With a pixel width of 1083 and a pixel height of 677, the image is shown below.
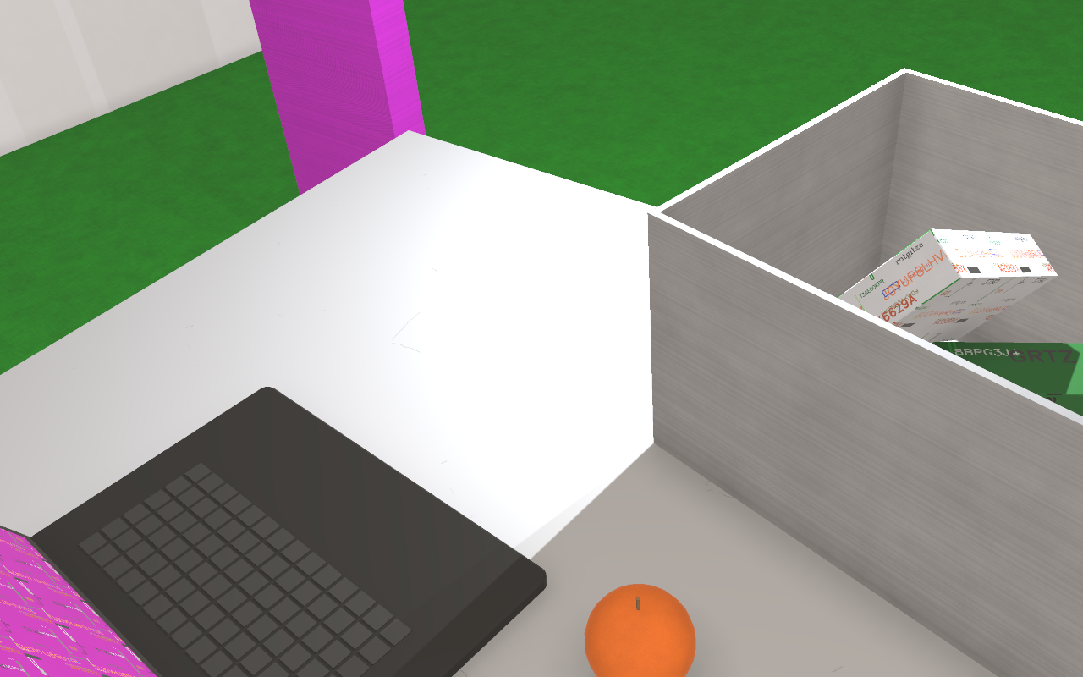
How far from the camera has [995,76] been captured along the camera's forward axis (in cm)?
287.8

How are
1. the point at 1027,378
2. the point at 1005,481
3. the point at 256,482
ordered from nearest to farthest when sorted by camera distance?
the point at 1005,481, the point at 1027,378, the point at 256,482

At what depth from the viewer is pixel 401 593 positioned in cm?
74.0

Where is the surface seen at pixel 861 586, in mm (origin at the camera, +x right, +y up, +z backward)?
(223, -173, -725)

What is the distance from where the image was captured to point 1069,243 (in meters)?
0.81

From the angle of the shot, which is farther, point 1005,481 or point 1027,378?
point 1027,378

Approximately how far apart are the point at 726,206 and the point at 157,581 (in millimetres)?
501

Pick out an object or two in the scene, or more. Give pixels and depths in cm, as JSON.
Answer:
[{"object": "box", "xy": [952, 282], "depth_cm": 66.4}]

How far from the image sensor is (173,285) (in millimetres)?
1100

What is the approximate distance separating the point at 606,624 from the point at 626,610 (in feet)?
0.05

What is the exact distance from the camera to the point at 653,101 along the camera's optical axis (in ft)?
9.64

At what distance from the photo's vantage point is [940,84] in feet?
2.74

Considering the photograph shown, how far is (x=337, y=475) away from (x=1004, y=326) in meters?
0.58

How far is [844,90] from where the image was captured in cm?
289.2

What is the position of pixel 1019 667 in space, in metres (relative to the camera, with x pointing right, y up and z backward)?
(0.295, -0.203, -0.643)

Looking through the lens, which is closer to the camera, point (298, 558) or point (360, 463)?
point (298, 558)

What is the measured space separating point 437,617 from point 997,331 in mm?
540

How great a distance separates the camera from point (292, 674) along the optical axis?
0.69m
